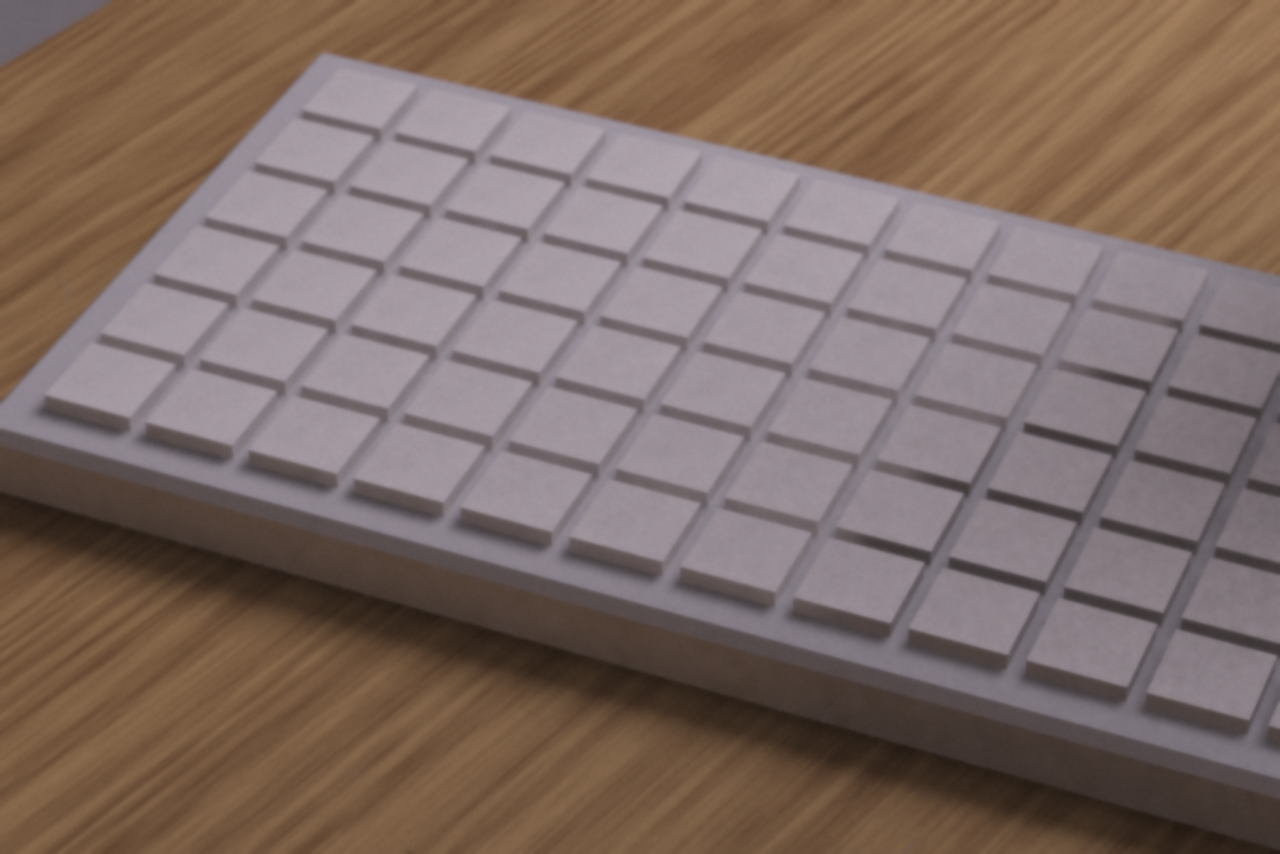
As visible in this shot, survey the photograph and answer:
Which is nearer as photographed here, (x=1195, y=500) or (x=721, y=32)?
(x=1195, y=500)

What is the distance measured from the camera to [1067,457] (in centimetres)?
62.4

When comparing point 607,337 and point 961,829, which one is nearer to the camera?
point 961,829

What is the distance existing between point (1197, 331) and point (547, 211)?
117 mm

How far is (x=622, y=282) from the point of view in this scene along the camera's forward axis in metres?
0.67

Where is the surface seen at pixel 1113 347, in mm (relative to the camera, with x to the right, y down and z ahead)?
(80, -13, 649)

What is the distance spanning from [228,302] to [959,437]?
0.13 meters

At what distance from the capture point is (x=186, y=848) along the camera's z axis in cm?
57.5

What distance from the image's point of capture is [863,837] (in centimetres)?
57.8

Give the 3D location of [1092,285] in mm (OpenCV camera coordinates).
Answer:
(79, -25, 668)

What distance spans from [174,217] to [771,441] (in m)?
0.12

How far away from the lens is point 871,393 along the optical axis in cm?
64.1

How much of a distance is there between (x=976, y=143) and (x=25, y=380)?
19.3cm

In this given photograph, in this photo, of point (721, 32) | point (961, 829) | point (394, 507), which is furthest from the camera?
point (721, 32)

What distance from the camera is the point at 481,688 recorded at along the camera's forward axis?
1.982ft

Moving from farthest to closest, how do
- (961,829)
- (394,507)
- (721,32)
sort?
1. (721,32)
2. (394,507)
3. (961,829)

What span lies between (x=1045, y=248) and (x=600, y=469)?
99 mm

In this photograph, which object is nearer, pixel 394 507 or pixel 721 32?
pixel 394 507

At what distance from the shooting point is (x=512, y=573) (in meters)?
0.61

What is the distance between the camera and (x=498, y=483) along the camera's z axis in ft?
2.03

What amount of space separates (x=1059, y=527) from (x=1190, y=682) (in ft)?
0.13

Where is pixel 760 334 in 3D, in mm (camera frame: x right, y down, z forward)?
(20, -16, 651)

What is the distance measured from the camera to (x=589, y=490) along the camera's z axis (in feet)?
2.04
